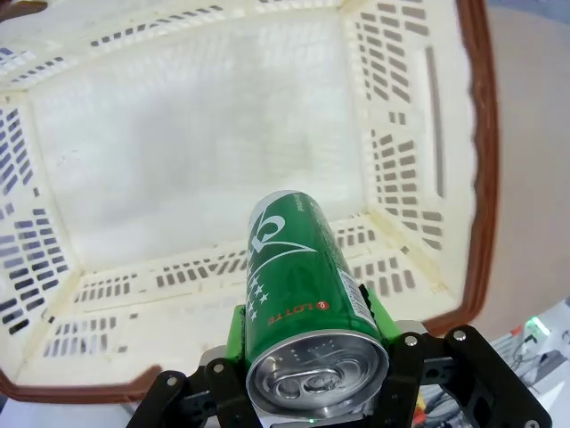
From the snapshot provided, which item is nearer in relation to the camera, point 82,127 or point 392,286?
point 392,286

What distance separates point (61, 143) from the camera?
0.291 meters

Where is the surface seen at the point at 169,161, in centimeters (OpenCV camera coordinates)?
(-12.2, -6.1, 32.0)

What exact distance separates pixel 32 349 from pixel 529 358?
123.7cm

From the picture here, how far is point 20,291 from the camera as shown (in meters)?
0.223

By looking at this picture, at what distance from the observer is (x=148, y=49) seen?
0.895 ft

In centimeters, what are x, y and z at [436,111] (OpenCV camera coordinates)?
(9.7, -6.9, 18.5)

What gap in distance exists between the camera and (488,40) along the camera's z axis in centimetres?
12.7

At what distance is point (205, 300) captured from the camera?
0.265 metres

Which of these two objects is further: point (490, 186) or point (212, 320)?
point (212, 320)

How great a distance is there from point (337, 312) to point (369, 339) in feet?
0.045

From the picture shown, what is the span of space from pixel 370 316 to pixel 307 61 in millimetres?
278

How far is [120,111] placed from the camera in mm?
293

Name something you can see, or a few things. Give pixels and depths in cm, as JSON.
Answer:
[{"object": "can", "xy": [298, 285], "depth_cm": 11.5}]

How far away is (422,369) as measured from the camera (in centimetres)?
8.4

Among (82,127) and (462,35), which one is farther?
(82,127)

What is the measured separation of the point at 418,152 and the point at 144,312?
0.261 metres

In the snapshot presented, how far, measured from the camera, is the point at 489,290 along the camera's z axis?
0.469 m
